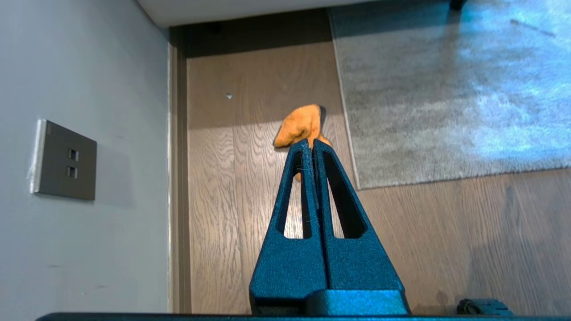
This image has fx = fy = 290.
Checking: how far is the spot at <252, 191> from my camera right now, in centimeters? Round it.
69 centimeters
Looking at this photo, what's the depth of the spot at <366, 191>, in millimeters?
677 millimeters
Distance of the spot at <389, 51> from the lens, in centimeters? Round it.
74 centimeters
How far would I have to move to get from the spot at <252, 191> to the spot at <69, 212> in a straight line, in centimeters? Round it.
39 centimeters
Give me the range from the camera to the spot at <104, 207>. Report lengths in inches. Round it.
16 inches
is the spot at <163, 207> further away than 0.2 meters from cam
Yep
